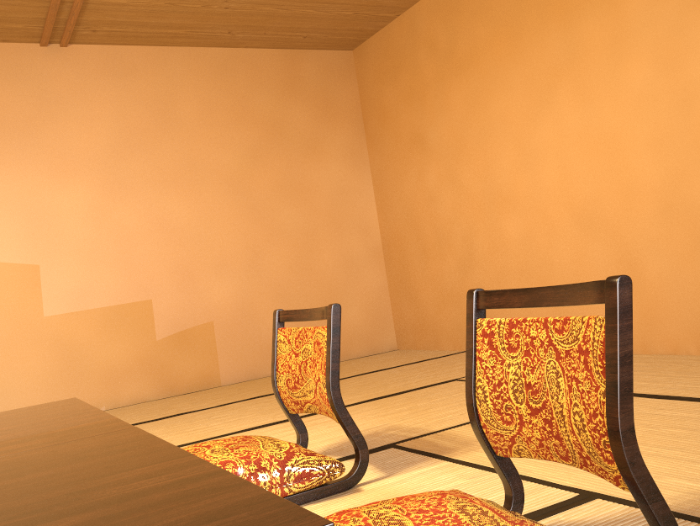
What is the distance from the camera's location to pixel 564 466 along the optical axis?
2084 millimetres

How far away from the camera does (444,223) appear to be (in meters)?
5.32

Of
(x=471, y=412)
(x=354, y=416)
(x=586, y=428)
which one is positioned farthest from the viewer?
(x=354, y=416)

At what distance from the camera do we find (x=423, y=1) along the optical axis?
17.2 feet

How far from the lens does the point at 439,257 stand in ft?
17.8

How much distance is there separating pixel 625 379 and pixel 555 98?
3.29 metres

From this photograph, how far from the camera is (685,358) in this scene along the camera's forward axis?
3.54 metres

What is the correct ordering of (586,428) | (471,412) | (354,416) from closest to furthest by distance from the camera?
(586,428), (471,412), (354,416)

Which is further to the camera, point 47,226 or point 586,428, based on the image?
point 47,226

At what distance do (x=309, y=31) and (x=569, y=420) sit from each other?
4738 millimetres

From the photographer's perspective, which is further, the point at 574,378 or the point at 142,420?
the point at 142,420

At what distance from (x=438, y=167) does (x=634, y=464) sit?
424 centimetres

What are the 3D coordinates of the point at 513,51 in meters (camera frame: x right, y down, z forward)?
(0.99, -1.27, 4.47)

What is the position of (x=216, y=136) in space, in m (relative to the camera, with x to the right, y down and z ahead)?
(-0.99, -0.94, 5.57)

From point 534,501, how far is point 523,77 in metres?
3.16

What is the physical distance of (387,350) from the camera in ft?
19.9

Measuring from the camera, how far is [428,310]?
5.63 metres

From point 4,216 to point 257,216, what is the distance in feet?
5.65

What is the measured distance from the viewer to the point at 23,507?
106cm

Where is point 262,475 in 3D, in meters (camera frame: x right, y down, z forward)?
(-0.24, 0.58, 2.05)

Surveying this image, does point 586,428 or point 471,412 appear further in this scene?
point 471,412

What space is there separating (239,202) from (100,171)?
100cm

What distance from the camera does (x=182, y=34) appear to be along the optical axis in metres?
5.27
